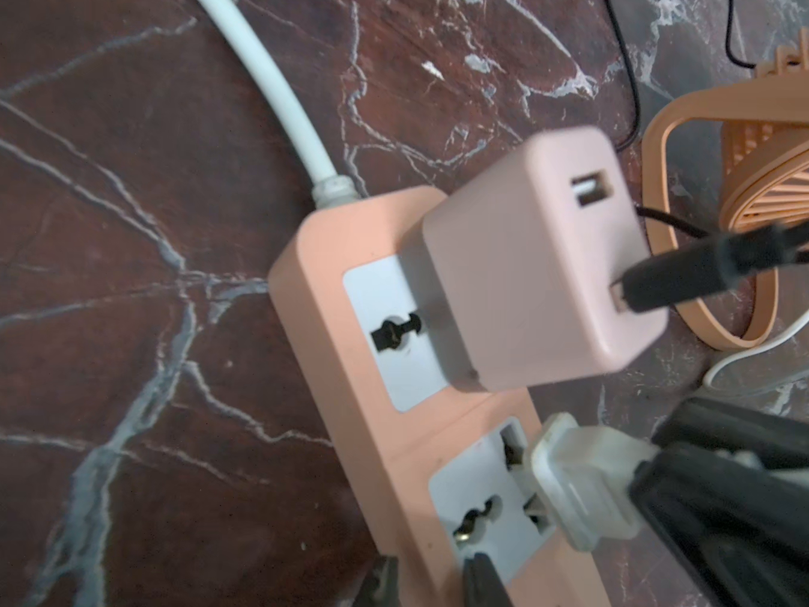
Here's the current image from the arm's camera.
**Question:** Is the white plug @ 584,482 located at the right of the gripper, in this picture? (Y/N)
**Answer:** Y

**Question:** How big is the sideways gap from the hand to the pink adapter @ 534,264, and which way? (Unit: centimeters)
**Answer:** 1.8 right

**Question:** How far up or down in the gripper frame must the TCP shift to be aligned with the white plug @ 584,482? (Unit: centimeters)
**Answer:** 2.3 up

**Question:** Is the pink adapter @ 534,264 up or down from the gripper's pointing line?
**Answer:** up

